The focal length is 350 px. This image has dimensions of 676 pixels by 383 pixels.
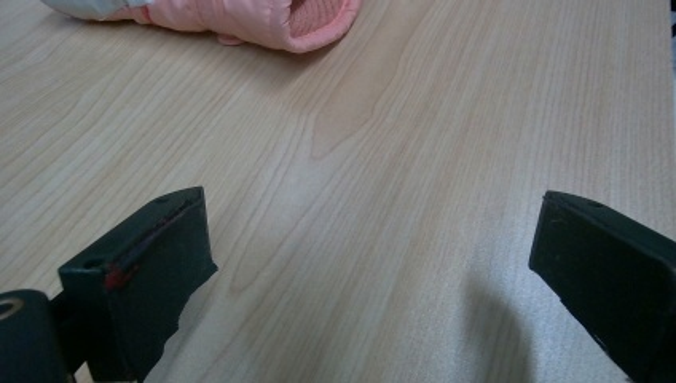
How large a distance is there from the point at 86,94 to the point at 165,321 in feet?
0.519

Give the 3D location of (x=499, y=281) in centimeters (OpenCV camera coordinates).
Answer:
(5.1, 2.8, 10.9)

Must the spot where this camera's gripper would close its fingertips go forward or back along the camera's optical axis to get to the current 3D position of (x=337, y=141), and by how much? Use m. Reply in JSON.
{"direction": "forward", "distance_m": 0.032}

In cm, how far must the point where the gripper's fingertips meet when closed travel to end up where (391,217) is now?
1.4

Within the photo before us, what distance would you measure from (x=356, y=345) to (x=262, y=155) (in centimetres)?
8.3

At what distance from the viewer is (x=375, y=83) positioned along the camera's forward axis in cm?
16.4

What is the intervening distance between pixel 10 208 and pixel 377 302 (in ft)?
0.497

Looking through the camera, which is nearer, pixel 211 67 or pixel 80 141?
pixel 80 141

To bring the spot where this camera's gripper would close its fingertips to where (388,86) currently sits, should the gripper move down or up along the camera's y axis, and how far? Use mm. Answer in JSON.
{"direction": "up", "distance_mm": 57}

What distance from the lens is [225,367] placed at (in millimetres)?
101

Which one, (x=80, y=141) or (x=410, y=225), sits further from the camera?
(x=80, y=141)

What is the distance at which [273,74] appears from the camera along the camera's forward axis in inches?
6.84

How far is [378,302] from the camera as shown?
0.108 meters

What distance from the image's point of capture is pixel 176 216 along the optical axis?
78 millimetres

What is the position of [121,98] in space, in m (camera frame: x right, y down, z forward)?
(-0.109, -0.047, 0.172)

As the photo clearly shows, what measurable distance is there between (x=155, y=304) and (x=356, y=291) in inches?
2.36

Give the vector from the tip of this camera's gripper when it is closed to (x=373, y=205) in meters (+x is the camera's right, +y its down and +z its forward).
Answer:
(0.004, -0.003, 0.014)

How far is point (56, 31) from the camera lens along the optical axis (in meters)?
0.213

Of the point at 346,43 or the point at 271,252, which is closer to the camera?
the point at 271,252

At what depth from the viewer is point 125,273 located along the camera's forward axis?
0.061 meters

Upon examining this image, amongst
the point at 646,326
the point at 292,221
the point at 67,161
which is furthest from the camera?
the point at 67,161

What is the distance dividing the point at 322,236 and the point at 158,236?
6.0 cm

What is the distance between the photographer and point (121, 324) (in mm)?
60

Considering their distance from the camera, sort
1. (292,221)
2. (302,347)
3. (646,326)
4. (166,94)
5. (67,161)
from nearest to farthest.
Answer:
(646,326)
(302,347)
(292,221)
(67,161)
(166,94)

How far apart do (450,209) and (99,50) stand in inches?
8.33

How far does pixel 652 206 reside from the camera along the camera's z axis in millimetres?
119

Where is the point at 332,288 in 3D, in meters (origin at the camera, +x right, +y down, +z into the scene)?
(-0.002, 0.031, 0.112)
